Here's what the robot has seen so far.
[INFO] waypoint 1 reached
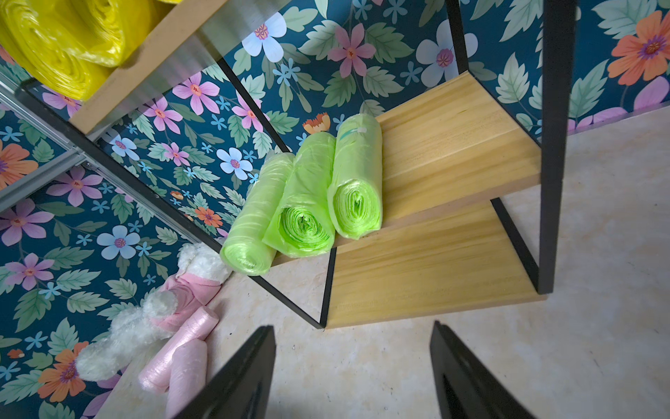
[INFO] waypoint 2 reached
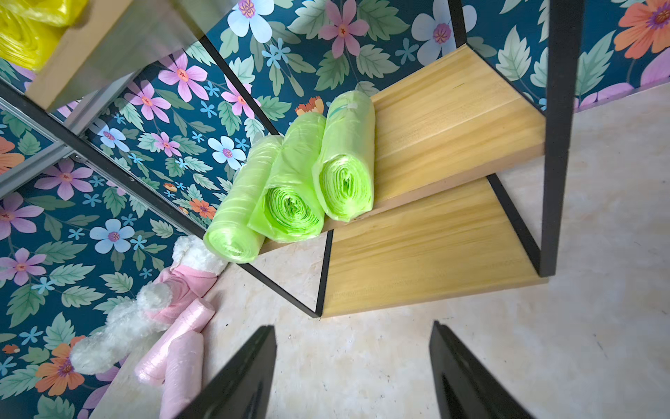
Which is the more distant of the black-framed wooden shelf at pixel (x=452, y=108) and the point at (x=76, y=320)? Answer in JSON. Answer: {"result": "point at (x=76, y=320)"}
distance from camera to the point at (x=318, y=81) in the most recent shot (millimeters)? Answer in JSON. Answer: {"result_mm": 423}
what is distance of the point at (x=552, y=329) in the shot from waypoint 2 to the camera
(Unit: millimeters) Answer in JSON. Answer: {"result_mm": 221}
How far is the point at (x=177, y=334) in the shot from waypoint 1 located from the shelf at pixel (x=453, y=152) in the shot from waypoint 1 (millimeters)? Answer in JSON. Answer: {"result_mm": 569}
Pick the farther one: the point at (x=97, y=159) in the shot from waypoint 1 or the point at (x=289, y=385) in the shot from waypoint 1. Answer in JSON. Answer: {"result": "point at (x=289, y=385) in the shot from waypoint 1"}
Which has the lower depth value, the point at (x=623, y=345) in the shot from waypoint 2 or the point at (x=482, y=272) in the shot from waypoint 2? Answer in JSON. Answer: {"result": "point at (x=623, y=345) in the shot from waypoint 2"}
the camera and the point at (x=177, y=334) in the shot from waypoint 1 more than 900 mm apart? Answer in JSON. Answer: {"result": false}
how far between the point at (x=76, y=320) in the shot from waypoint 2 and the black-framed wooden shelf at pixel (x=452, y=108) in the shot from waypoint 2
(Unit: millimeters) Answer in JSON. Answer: {"result_mm": 870}
